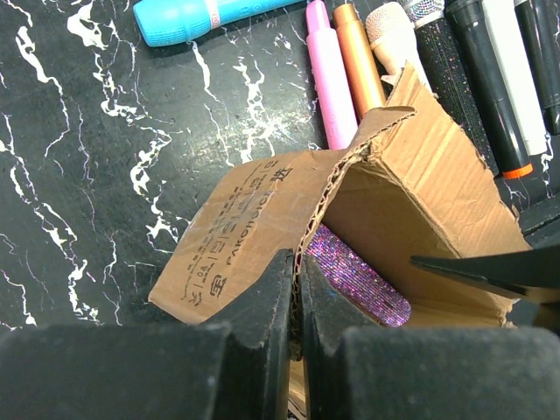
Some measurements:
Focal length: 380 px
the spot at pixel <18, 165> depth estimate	0.355 meters.
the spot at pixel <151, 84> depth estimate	0.378 meters.
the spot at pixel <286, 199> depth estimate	0.173 meters.
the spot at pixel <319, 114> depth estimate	0.411 meters.
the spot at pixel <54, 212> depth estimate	0.360 meters.
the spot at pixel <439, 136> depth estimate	0.238 meters.
